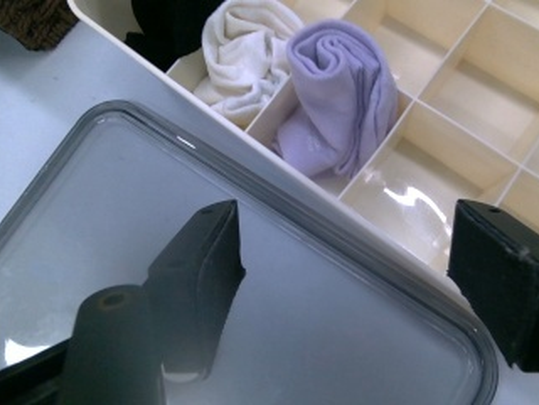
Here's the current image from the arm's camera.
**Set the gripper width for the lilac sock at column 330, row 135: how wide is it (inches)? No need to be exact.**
2

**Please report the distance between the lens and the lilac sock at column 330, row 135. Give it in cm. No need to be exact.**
18

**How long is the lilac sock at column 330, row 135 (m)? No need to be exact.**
0.07

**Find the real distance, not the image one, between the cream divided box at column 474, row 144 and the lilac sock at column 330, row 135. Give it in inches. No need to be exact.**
3

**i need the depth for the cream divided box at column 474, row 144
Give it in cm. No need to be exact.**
17

